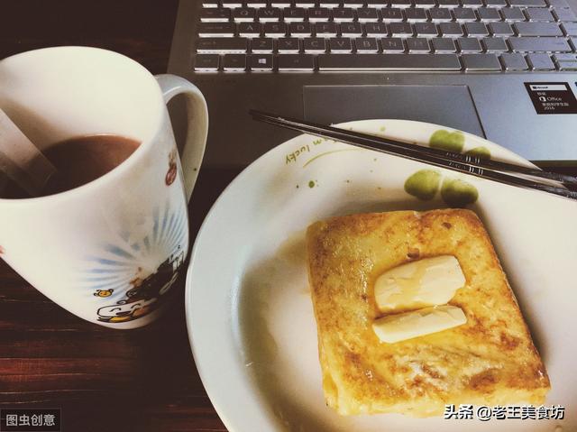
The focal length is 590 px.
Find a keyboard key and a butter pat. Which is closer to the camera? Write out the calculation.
Keyboard key: at (389, 61), depth ≈ 43.0 cm
Butter pat: at (417, 323), depth ≈ 27.3 cm
Compare the depths: 27.3 < 43.0
Closer to the camera: butter pat
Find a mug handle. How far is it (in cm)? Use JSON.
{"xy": [193, 125], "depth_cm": 29.0}
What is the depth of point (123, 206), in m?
0.231
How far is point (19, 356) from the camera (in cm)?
29.1
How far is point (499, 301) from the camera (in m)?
0.290
